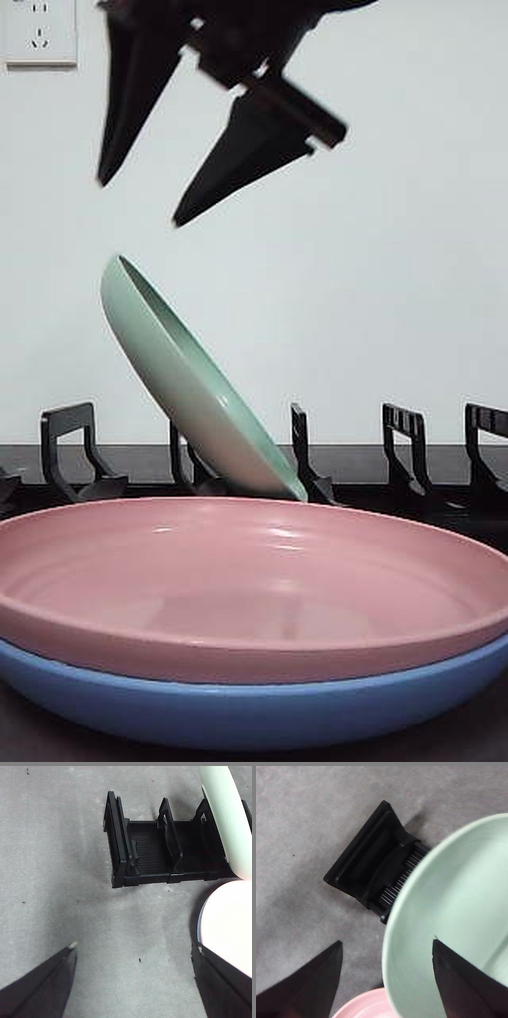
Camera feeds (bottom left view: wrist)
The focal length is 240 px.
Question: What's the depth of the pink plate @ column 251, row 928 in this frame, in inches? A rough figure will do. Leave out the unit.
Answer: 15

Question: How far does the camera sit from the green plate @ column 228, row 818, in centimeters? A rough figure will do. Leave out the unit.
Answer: 28

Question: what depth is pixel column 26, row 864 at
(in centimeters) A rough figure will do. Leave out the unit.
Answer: 36

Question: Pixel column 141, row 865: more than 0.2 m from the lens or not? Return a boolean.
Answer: True

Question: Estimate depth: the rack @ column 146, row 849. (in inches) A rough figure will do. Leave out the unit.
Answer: 16

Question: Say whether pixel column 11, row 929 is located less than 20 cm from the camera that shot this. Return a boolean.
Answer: False

